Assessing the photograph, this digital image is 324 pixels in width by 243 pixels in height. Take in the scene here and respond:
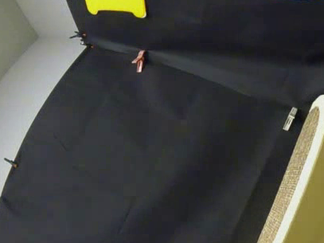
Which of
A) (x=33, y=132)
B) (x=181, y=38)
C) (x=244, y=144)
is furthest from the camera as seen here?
(x=33, y=132)

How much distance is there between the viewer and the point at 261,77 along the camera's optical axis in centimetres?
99.7

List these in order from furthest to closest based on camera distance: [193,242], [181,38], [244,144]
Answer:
[181,38], [244,144], [193,242]

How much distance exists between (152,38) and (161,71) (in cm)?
19.1

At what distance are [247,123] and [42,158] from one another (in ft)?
3.12

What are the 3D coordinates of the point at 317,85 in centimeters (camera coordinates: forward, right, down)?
(85.2, 55.5, -18.5)

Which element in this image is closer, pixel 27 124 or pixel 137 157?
pixel 137 157

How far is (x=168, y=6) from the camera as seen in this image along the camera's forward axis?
936 millimetres

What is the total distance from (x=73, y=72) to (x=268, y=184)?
48.72 inches

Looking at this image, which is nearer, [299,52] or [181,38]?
[299,52]

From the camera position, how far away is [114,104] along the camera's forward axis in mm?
1220

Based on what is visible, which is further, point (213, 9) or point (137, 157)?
point (137, 157)

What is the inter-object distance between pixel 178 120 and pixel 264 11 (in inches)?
22.94

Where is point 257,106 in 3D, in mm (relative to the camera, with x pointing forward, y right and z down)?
(1007, 376, -80)

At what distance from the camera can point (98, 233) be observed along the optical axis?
35.99 inches

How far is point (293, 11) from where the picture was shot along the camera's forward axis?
26.13 inches

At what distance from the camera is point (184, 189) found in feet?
3.00

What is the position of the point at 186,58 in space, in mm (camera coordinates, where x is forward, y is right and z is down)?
(1180, 94, -334)

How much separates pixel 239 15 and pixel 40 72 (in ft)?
4.17

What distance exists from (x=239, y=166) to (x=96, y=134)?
64.4cm

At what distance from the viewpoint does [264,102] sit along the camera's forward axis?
3.306ft

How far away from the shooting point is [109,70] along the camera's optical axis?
1359 mm

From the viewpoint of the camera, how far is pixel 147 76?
1.25 metres
